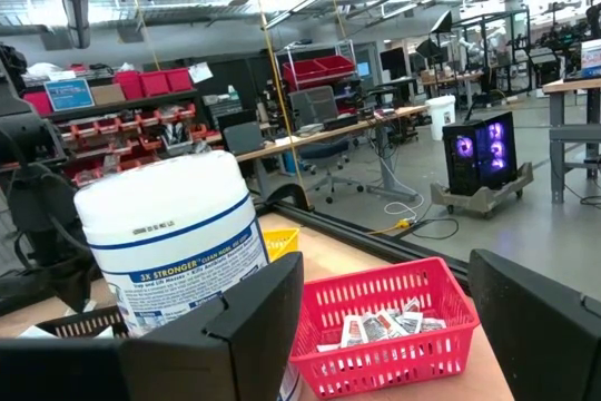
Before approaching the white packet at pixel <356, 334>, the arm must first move 0.4 cm left and 17.3 cm down.
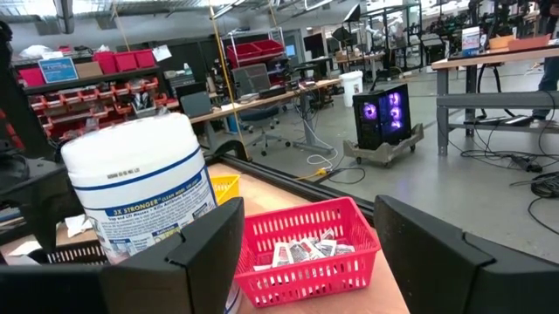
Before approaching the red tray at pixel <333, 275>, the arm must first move 4.5 cm right and 16.4 cm down.
